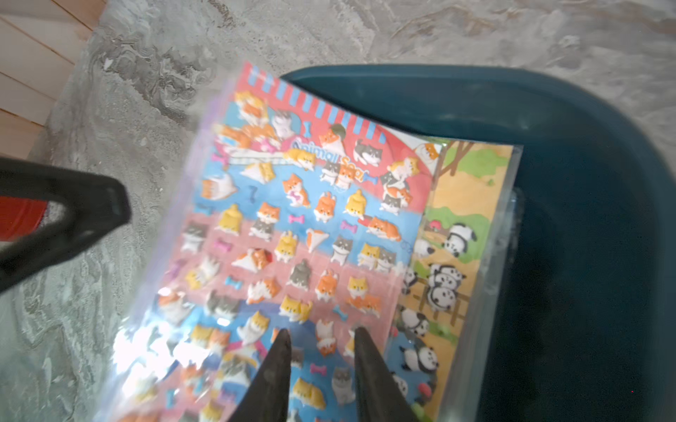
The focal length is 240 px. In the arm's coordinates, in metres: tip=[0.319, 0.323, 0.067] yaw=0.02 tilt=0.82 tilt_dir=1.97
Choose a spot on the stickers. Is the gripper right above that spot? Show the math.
Stickers: at (293, 218)
Going straight down, the gripper lands at: (325, 342)
Error right in the image ≈ -0.012 m
Error up in the image ≈ 0.046 m
Image right, in the arm's axes = (cos(yaw), sin(yaw)) = (cos(0.02), sin(0.02)) = (1.000, 0.020)
Image up, in the arm's axes = (-sin(yaw), cos(yaw)) = (-0.020, 1.000)
Move = error right · image right + error up · image up = -0.012 · (1.000, 0.020) + 0.046 · (-0.020, 1.000) = (-0.013, 0.046) m
Goal = tip + move = (0.319, 0.323) + (-0.013, 0.046) = (0.306, 0.369) m
Distance to move = √((-0.013)² + 0.046²) = 0.048 m
Lined up (within 0.02 m)? 0.048 ≥ 0.02, so no
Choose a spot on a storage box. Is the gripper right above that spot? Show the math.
Storage box: at (585, 146)
Going straight down, the gripper lands at: (325, 342)
Error right in the image ≈ 0.094 m
Error up in the image ≈ 0.064 m
Image right, in the arm's axes = (cos(yaw), sin(yaw)) = (cos(0.02), sin(0.02)) = (1.000, 0.020)
Image up, in the arm's axes = (-sin(yaw), cos(yaw)) = (-0.020, 1.000)
Move = error right · image right + error up · image up = 0.094 · (1.000, 0.020) + 0.064 · (-0.020, 1.000) = (0.093, 0.066) m
Goal = tip + move = (0.319, 0.323) + (0.093, 0.066) = (0.412, 0.389) m
Distance to move = √(0.093² + 0.066²) = 0.114 m
Lined up (within 0.02 m)? 0.114 ≥ 0.02, so no
